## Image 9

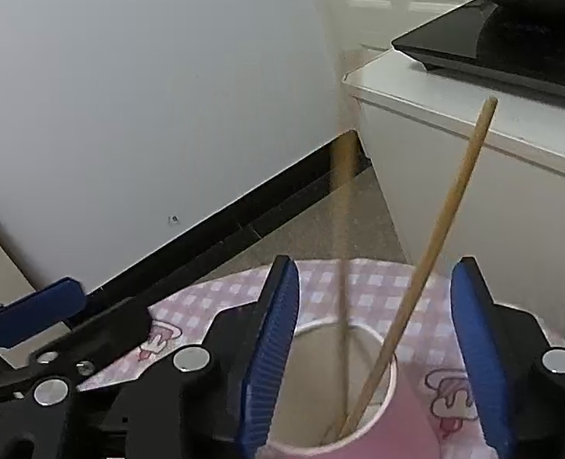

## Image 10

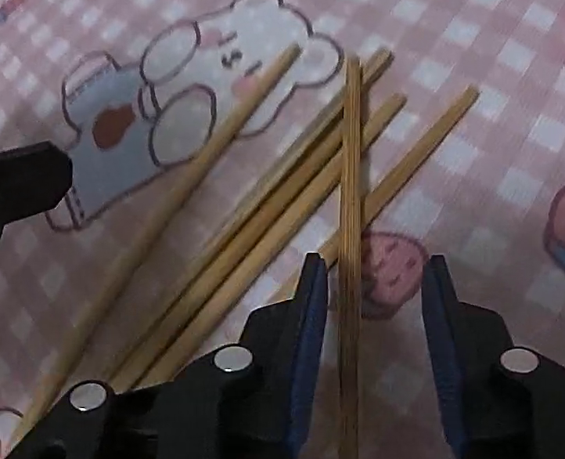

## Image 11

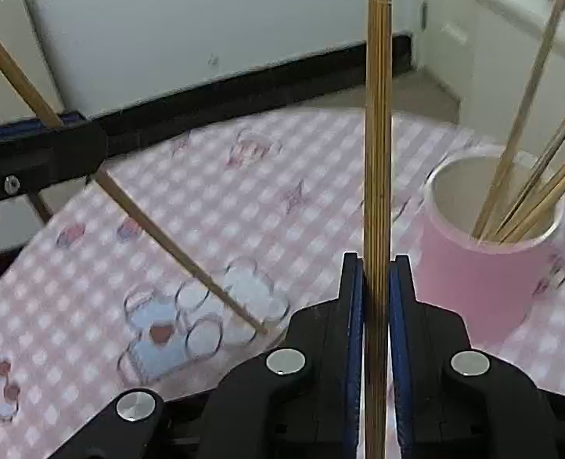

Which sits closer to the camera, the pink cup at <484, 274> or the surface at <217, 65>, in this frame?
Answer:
The pink cup at <484, 274>.
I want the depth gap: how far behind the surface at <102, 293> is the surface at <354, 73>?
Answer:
1427 mm.
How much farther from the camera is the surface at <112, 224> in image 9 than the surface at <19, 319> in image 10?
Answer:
1506 mm.
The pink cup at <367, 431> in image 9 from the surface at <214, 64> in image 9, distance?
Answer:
1539 mm.
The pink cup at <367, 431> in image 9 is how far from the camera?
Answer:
198 mm.
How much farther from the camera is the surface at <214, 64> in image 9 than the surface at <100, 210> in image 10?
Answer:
1393 mm.
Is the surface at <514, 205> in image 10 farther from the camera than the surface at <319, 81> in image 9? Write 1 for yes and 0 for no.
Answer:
0
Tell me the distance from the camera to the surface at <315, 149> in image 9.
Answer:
1871 mm.
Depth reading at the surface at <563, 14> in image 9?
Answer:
396 mm.
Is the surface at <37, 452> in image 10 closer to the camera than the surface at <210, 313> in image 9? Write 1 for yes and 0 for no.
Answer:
1
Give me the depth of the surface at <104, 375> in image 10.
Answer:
155 mm.
